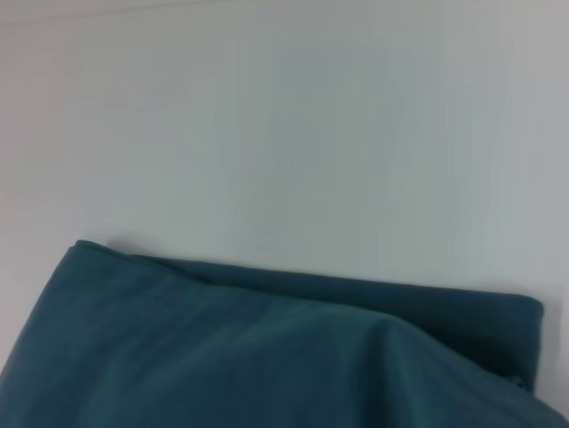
Prompt: I want the one farther from the camera, the spot at pixel <555, 327> or the spot at pixel <121, 12>.
Response: The spot at pixel <121, 12>

Prompt: What's the camera's distance to the spot at pixel <319, 195> in cm?
Response: Around 31.2 cm

Prompt: Please identify which of the spot at pixel <555, 388> and the spot at pixel <344, 133> is nearest the camera.
Response: The spot at pixel <555, 388>

Prompt: What's the camera depth reading for the spot at pixel <258, 177> in cm?
Response: Around 33.4 cm

Prompt: How far apart are the spot at pixel <481, 4> and the spot at pixel <344, 133> in real space, point to point in cm?
Response: Around 9.3 cm

Prompt: I need to know if the spot at pixel <481, 4> is closer than 20 cm to the camera.
Response: No

